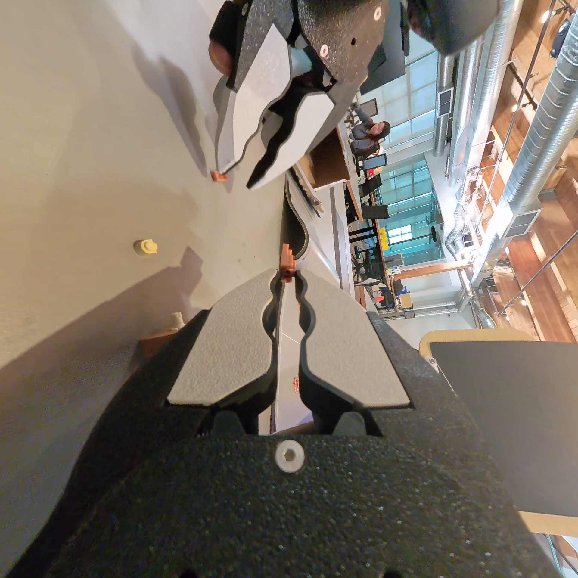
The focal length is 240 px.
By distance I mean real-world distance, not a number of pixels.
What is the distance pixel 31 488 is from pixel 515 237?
6.606m

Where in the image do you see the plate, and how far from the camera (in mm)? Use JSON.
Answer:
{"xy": [218, 176], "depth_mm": 205}

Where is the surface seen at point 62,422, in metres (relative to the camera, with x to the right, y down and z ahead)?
(-0.089, 0.053, 0.095)

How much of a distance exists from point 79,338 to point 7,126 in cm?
8.9

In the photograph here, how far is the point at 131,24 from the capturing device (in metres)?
0.160

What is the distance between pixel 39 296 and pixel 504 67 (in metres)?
6.261

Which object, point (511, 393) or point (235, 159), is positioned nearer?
point (235, 159)

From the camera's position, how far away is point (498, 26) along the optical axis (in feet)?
11.244

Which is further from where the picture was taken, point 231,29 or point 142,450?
point 231,29

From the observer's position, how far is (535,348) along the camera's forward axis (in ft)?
1.677

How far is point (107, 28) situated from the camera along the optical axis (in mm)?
143

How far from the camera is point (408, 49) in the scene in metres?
4.875

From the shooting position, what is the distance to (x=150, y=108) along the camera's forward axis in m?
0.162

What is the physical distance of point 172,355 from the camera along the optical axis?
0.076 m

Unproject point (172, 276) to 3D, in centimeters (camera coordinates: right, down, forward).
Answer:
(-7.4, -0.8, 15.4)

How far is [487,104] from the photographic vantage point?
434.4 cm

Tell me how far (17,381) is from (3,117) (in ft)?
0.337

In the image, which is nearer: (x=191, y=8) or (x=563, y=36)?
(x=191, y=8)

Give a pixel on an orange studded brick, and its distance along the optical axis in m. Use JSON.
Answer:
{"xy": [287, 262], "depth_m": 0.133}
